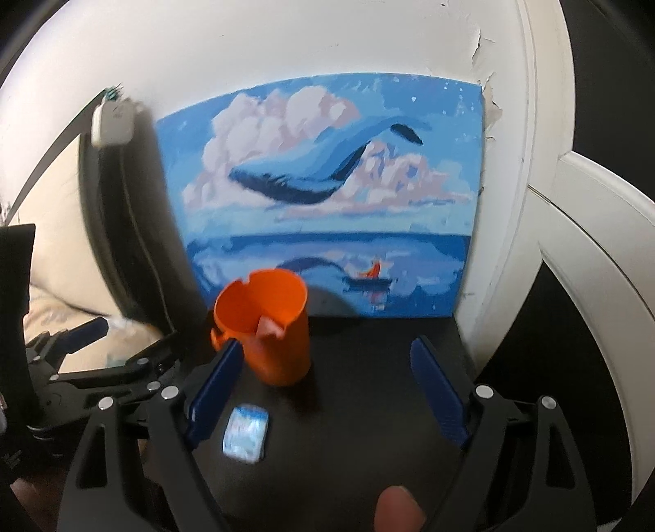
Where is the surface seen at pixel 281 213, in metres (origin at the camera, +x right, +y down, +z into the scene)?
(-0.067, -0.094, 0.363)

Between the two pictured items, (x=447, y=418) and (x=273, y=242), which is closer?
(x=447, y=418)

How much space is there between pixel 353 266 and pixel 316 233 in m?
0.079

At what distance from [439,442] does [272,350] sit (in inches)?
10.14

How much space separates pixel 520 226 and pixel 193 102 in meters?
0.558

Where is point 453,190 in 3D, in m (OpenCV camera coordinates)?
(0.177, -0.121, 0.308)

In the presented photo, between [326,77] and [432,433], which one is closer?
[326,77]

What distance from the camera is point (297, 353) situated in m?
0.322

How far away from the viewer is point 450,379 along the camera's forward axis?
0.079 meters

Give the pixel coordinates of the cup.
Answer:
[274, 332]

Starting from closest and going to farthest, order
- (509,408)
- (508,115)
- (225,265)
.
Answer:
(509,408) → (508,115) → (225,265)

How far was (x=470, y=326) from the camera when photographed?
0.506 metres

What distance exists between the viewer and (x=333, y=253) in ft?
1.282

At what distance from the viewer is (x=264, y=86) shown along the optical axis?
0.258m

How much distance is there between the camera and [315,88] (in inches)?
10.11

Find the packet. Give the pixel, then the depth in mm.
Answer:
(245,433), 287 mm

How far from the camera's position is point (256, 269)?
1.394ft

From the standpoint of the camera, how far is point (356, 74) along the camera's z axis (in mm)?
240

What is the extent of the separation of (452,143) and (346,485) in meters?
0.461
